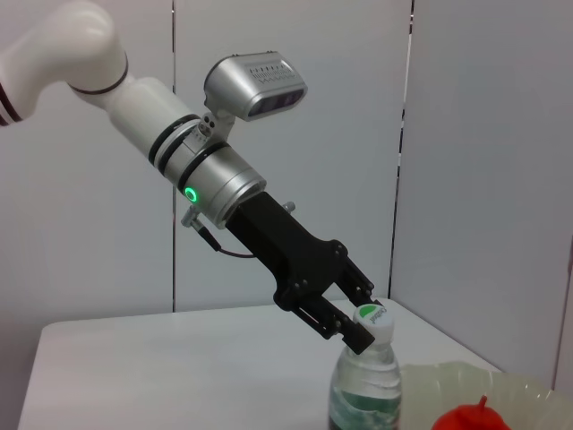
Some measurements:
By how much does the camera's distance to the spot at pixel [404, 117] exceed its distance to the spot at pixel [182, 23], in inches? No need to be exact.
Approx. 5 inches
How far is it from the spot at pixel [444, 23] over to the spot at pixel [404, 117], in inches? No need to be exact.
Approx. 7 inches
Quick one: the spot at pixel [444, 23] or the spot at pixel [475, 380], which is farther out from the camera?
The spot at pixel [444, 23]
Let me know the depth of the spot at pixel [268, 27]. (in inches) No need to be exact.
Approx. 34 inches
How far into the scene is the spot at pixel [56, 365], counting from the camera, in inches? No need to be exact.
Approx. 28 inches
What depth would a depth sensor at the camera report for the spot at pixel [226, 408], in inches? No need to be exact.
Approx. 25 inches
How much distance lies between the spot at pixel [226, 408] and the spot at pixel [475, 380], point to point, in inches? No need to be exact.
Approx. 11 inches
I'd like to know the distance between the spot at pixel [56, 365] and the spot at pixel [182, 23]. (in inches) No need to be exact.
Approx. 20 inches
